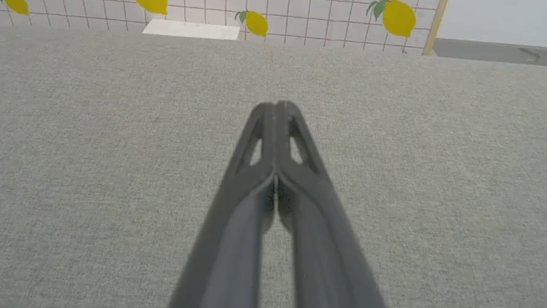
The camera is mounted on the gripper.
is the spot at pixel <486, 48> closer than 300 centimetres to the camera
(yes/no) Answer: Yes.
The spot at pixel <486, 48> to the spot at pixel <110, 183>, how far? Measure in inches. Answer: 47.7 inches.
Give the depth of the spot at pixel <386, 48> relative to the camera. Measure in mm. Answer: 951 millimetres.
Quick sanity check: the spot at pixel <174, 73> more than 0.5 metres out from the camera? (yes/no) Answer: No.
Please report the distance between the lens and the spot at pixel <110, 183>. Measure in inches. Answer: 10.2 inches.
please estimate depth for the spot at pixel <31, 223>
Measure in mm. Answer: 234 millimetres.
